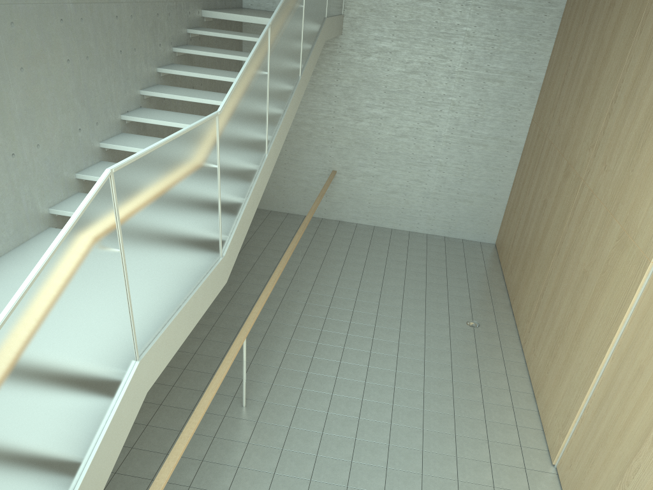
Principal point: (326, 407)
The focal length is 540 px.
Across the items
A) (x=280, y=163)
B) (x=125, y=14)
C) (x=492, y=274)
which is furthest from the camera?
(x=280, y=163)

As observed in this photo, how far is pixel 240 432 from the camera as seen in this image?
5.10m

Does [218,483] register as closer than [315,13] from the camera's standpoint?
Yes

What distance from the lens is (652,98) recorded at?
172 inches

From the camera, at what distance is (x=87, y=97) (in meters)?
4.74

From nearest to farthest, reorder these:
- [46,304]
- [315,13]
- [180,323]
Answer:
[46,304] → [180,323] → [315,13]

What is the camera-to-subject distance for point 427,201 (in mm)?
9540

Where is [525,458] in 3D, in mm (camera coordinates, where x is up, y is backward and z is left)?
(-491, -5207, -1915)

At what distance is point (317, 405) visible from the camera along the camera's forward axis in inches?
219

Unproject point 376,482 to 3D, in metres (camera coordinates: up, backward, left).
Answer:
(-0.66, -4.76, -0.44)

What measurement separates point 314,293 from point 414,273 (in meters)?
1.83

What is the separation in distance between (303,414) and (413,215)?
5844 millimetres

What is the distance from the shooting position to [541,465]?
5.15m

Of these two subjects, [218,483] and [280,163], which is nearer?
[218,483]

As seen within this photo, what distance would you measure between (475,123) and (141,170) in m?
7.66

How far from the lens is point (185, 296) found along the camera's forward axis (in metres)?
3.60

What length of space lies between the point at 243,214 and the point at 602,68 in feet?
13.8

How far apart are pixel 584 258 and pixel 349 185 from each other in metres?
5.42

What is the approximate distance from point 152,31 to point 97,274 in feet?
15.5

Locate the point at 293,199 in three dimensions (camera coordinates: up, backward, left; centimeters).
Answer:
(379, -988, 61)

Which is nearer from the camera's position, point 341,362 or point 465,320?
point 341,362

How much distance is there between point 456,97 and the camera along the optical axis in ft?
28.0

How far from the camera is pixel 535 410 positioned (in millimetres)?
5848
